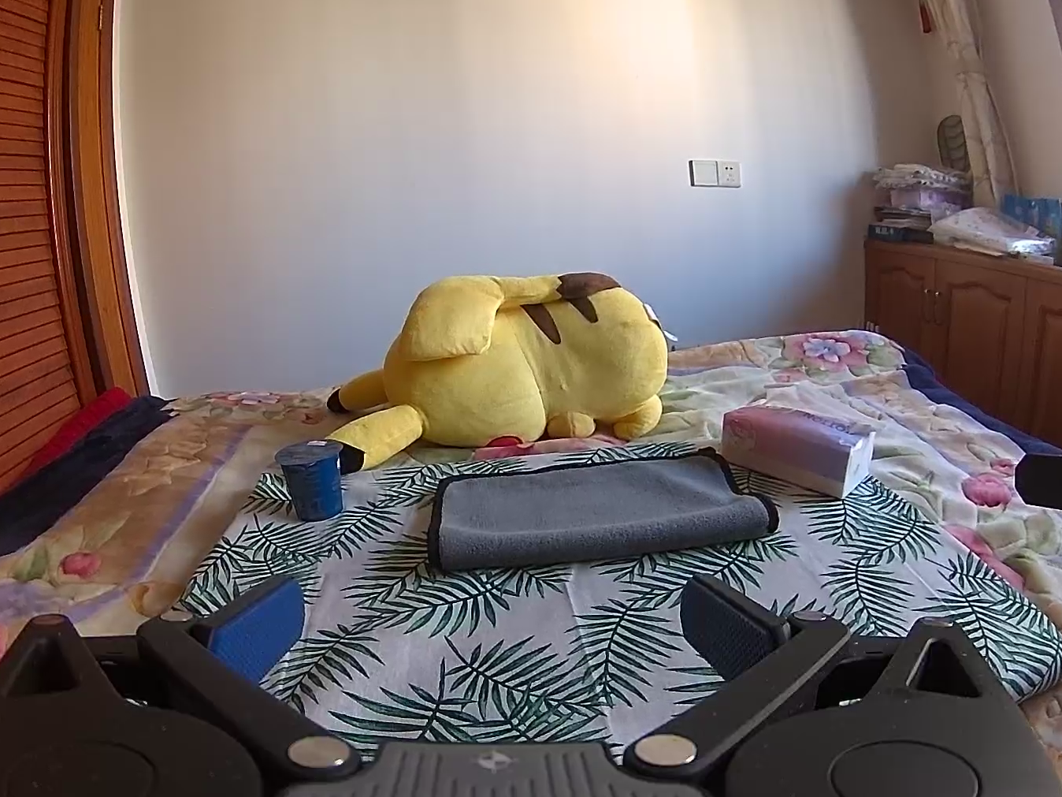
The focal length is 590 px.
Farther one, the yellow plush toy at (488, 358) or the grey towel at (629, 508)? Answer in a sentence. Of the two, the yellow plush toy at (488, 358) and the grey towel at (629, 508), the farther is the yellow plush toy.
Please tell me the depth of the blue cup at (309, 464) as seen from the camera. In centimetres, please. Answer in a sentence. From where the picture was taken, the blue cup at (309, 464) is about 53.8 centimetres away.
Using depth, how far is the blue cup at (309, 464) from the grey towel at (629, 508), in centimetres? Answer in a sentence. The segment joining the blue cup at (309, 464) and the grey towel at (629, 508) has a length of 30.0 centimetres.
